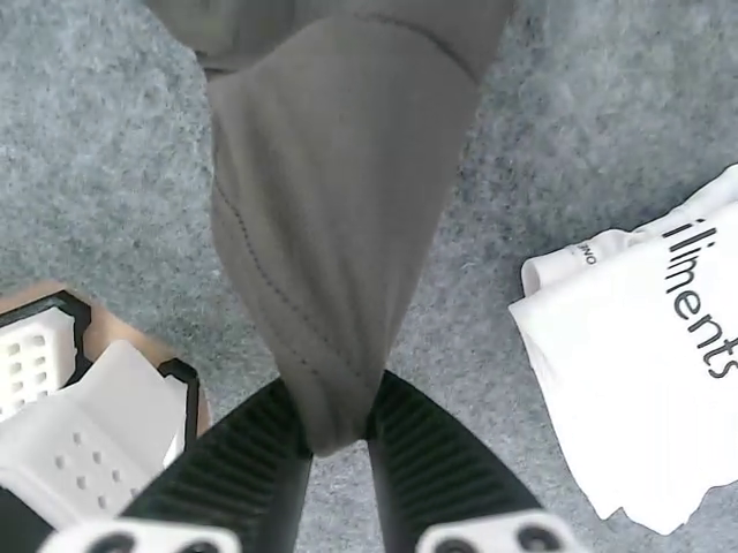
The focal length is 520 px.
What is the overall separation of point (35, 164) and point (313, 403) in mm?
155

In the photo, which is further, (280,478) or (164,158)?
(164,158)

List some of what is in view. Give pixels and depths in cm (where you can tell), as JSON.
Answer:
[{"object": "white shirt", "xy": [646, 380], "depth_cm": 21.8}, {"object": "olive shirt", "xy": [334, 173]}]

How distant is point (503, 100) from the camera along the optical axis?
20.0cm

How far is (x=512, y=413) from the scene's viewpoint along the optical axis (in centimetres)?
25.5

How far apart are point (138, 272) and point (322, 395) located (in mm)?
131

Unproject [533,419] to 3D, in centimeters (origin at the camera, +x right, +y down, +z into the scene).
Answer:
(7.6, 7.1, 25.8)

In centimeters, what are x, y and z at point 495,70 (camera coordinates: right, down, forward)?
(4.3, -7.7, 19.6)

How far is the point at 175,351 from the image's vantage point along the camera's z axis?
22.9 centimetres

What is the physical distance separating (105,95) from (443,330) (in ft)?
0.54

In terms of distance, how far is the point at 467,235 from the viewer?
8.63 inches

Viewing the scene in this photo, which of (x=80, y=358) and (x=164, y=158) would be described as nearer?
(x=164, y=158)

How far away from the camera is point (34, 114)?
18.9 centimetres

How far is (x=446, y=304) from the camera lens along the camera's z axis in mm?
231

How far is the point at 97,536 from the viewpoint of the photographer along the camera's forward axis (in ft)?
0.23

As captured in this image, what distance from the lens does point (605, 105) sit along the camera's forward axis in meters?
0.20

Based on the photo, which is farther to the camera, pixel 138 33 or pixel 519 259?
pixel 519 259

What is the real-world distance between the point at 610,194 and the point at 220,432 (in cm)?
18.5
